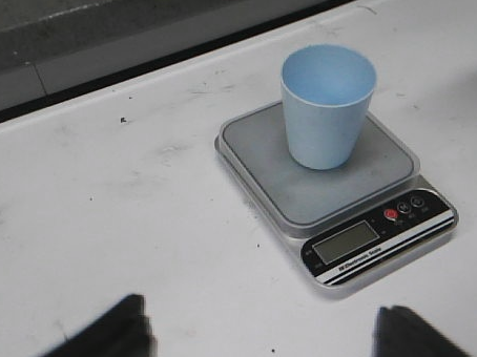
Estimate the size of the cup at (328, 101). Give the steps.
Real span ≈ 10.1 cm
Edges: (328, 44), (328, 168)
Apparent span = 168 - 44 = 124 px
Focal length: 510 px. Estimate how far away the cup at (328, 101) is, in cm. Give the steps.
Distance = focal length × real span / apparent span = 510 × 10.1 / 124 = 41.5 cm
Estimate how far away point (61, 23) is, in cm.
49.8
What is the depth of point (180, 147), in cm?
52.1
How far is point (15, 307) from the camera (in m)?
0.409
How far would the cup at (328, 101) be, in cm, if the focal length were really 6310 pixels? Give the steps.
Distance = focal length × real span / apparent span = 6310 × 10.1 / 124 = 514.0 cm
